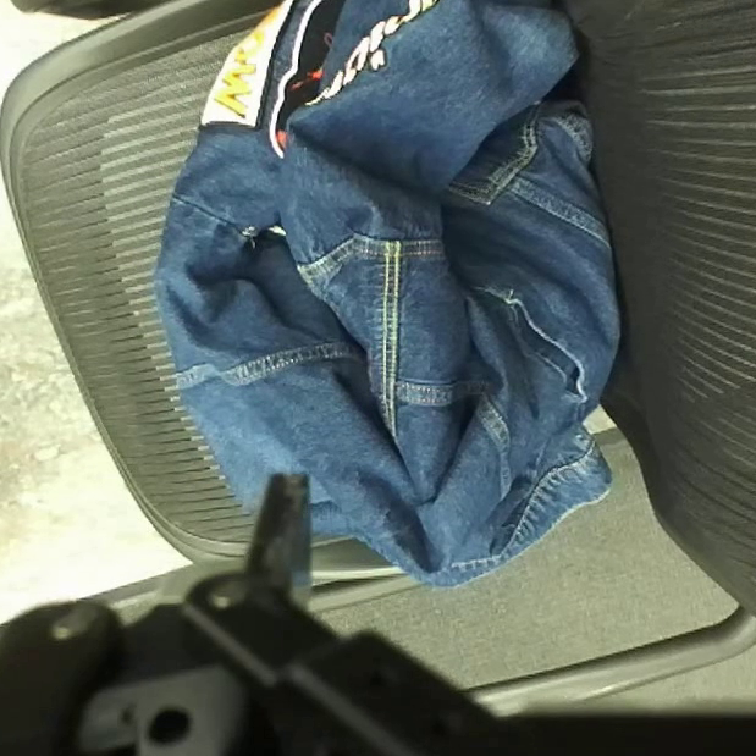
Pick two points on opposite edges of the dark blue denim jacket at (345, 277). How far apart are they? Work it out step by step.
True size: about 33.0 cm
Opposite edges: (160, 309), (605, 234)
Apparent size = sqrt((605 - 160)^2 + (309 - 234)^2) = 451 px
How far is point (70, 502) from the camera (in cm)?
134.9
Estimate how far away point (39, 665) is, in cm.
10.0
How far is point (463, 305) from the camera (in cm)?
60.4
